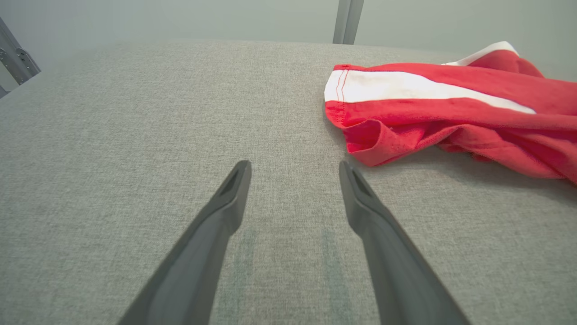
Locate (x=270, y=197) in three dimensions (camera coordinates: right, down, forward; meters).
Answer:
(-0.013, 0.030, 0.152)

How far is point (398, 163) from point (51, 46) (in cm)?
100.4

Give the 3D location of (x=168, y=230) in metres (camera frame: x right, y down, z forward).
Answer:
(-0.075, 0.048, 0.134)

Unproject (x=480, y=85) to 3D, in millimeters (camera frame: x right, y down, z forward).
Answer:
(158, -55, 175)

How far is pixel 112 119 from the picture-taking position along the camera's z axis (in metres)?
0.199

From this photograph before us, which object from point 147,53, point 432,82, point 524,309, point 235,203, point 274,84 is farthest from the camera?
point 147,53

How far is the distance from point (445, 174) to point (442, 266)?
2.87 inches

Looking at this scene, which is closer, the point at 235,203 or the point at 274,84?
the point at 235,203

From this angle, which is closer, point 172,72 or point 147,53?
point 172,72

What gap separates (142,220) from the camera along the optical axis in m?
0.137

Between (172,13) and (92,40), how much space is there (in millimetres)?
276

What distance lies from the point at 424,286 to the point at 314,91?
21.2 centimetres

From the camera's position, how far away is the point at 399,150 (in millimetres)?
156

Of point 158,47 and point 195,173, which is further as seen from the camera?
point 158,47

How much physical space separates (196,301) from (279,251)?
0.077m

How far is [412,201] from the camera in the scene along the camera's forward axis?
15.3 cm

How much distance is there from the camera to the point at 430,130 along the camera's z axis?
0.534ft

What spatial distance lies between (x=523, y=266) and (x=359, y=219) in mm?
139

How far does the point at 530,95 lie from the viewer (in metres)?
0.168

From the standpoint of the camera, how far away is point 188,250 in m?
0.062

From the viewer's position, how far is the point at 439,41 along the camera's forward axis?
0.682 meters

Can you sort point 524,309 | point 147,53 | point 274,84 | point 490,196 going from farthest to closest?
point 147,53, point 274,84, point 490,196, point 524,309

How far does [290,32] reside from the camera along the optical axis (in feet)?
2.108
